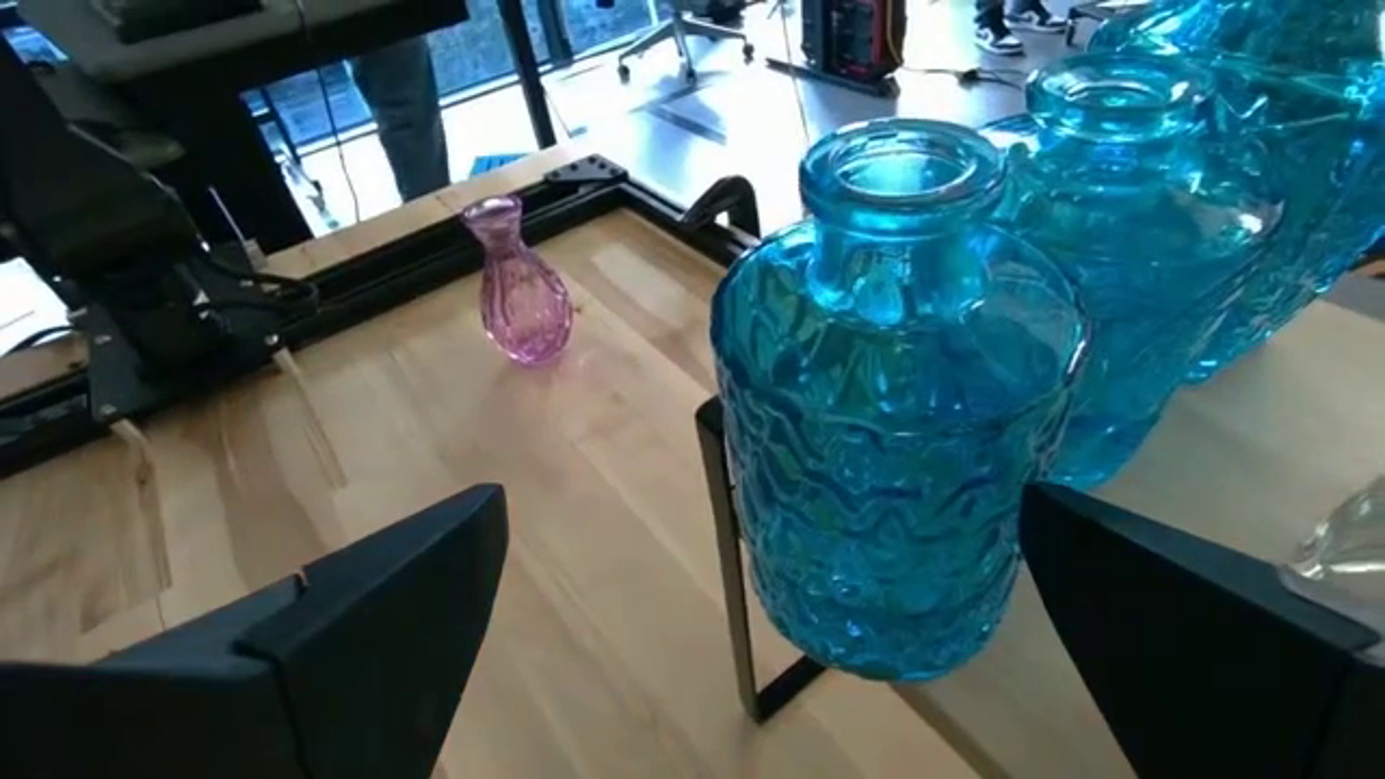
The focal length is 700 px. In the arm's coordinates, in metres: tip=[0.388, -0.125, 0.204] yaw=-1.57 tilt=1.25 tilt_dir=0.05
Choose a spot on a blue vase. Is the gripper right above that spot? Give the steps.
Blue vase: at (901, 327)
Going straight down, the gripper lands: below the picture
Offset right in the picture ~ 0.022 m
Offset up in the picture ~ 0.014 m
Picture right, in the arm's axes = (cos(yaw), sin(yaw)) = (cos(-1.57), sin(-1.57)) = (0.001, -1.000)
Picture up, in the arm's axes = (-sin(yaw), cos(yaw)) = (1.000, 0.001)
Move = offset right * picture right + offset up * picture up = 0.022 * (0.001, -1.000) + 0.014 * (1.000, 0.001) = (0.014, -0.022) m
Target = tip + move = (0.388, -0.125) + (0.014, -0.022) = (0.402, -0.147) m
Length of the move = sqrt(0.014**2 + (-0.022)**2) = 0.026 m
Lined up (within 0.02 m)? 0.026 >= 0.02, so no
